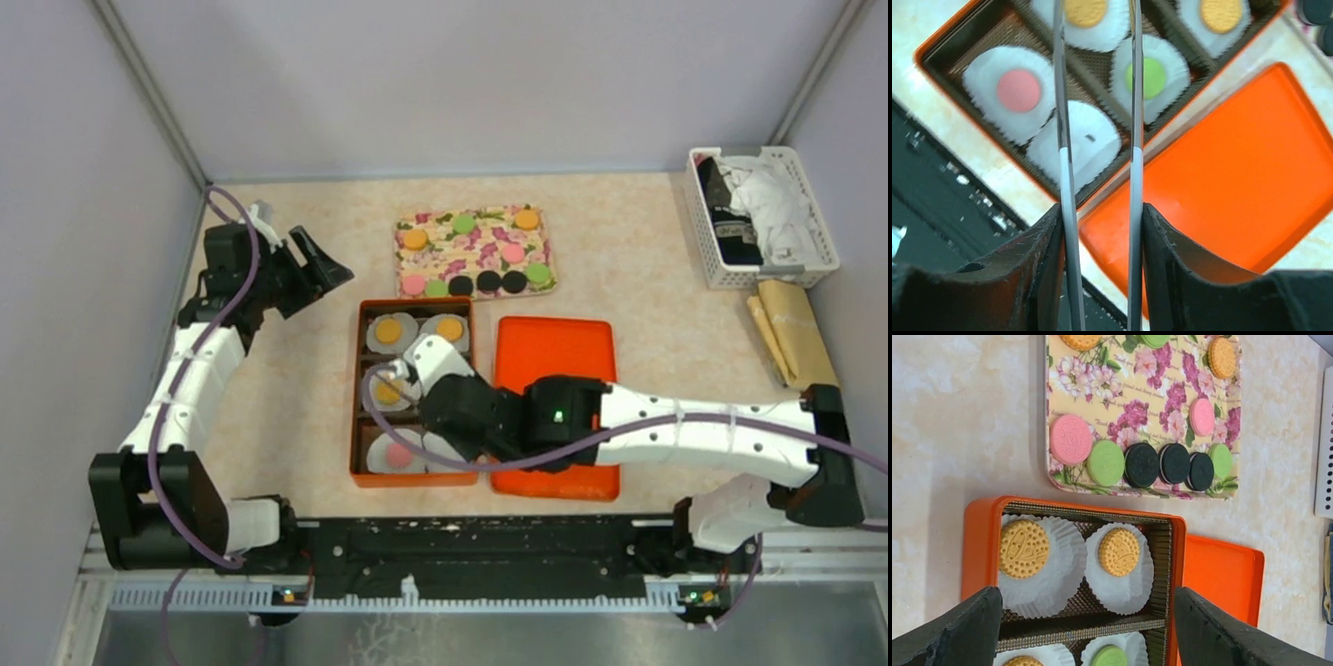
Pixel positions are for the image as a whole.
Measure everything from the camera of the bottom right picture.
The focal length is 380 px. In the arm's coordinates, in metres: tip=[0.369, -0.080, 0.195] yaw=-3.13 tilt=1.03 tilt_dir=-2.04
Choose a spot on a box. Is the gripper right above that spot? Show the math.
Box: pixel (980, 536)
Spot straight below the gripper: (946, 567)
Error right in the picture ≈ 0.012 m
Error up in the picture ≈ 0.024 m
Picture right, in the arm's axes = (cos(yaw), sin(yaw)) = (cos(-3.13), sin(-3.13)) = (-1.000, -0.012)
Picture up, in the arm's axes = (-sin(yaw), cos(yaw)) = (0.012, -1.000)
Move = error right × picture right + error up × picture up = 0.012 × (-1.000, -0.012) + 0.024 × (0.012, -1.000) = (-0.012, -0.024) m
New position = tip + move = (0.369, -0.080) + (-0.012, -0.024) = (0.357, -0.104) m
Distance to move = √((-0.012)² + (-0.024)²) = 0.027 m
Lined up (within 0.02 m)? 0.027 ≥ 0.02, so no
